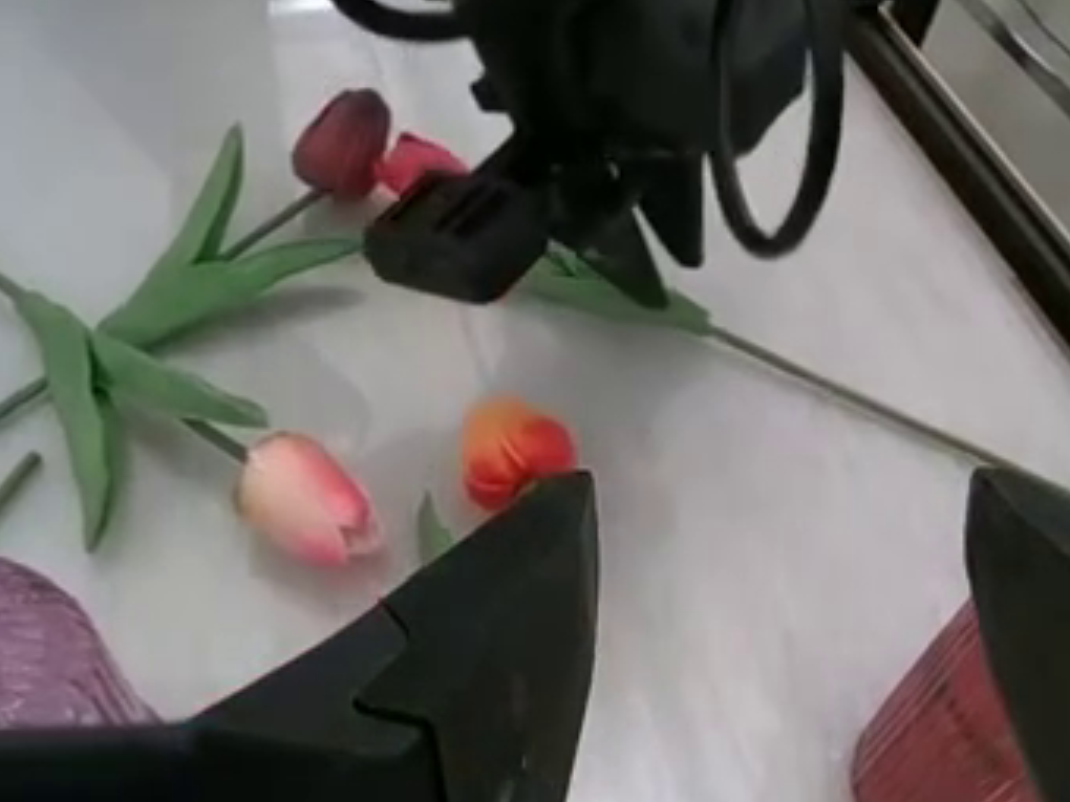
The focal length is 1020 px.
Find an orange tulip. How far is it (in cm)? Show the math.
Location: (520, 448)
Opposite edges: (464, 471), (554, 419)
Span in the image = √((554 - 464)² + (471 - 419)²) = 104 px
Real span ≈ 3.3 cm
Depth = focal length × real span / span in the image = 1020 × 3.3 / 104 = 32.4 cm
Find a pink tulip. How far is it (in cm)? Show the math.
Location: (303, 501)
Opposite edges: (248, 449), (355, 556)
Span in the image = √((355 - 248)² + (556 - 449)²) = 151 px
Real span ≈ 4.5 cm
Depth = focal length × real span / span in the image = 1020 × 4.5 / 151 = 30.4 cm
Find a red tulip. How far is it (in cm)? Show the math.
Location: (338, 152)
Opposite edges: (327, 193), (356, 90)
Span in the image = √((356 - 327)² + (193 - 90)²) = 107 px
Real span ≈ 4.2 cm
Depth = focal length × real span / span in the image = 1020 × 4.2 / 107 = 40.0 cm
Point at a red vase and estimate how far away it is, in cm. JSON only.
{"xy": [945, 794], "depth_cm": 25.5}
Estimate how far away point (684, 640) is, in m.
0.321
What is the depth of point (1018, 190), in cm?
49.0
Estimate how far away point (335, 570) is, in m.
0.315
